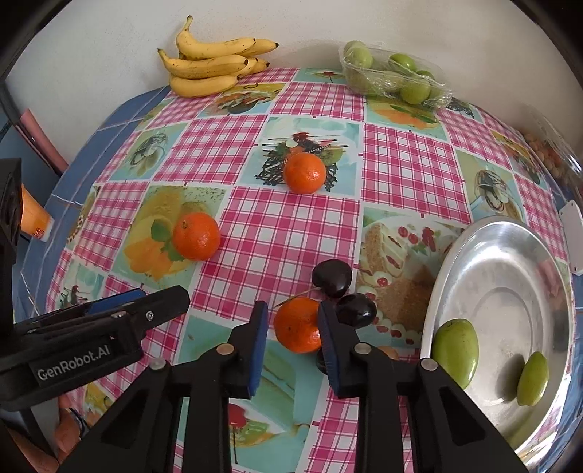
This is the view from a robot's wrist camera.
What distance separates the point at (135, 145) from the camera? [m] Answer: 0.282 meters
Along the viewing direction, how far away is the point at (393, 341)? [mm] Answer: 141 millimeters
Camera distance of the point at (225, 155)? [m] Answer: 0.232 meters
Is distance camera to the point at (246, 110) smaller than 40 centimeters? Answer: Yes
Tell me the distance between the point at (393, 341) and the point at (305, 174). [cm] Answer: 14.6 centimeters
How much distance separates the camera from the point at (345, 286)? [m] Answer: 0.146 meters
